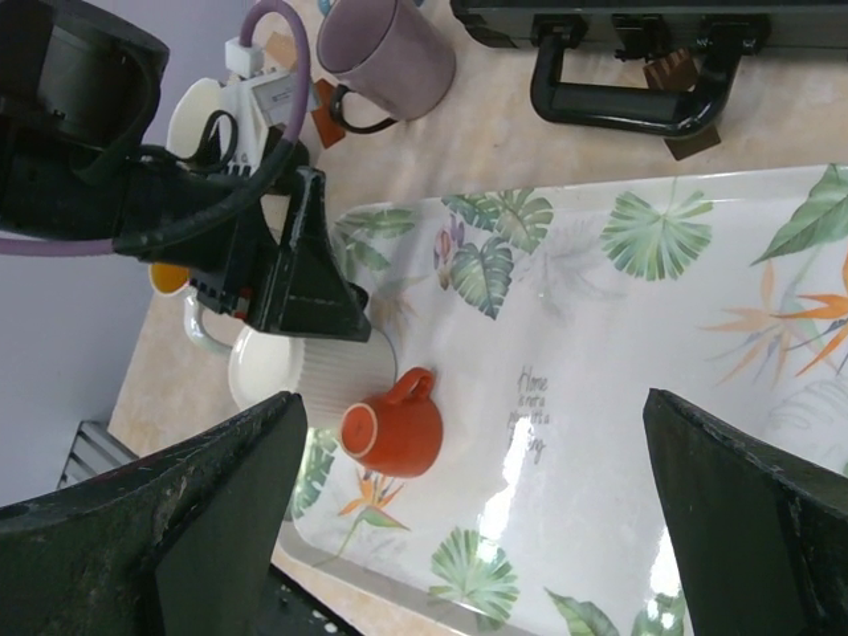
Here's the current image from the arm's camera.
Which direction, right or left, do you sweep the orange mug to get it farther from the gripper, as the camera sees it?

left

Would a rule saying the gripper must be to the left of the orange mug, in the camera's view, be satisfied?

no

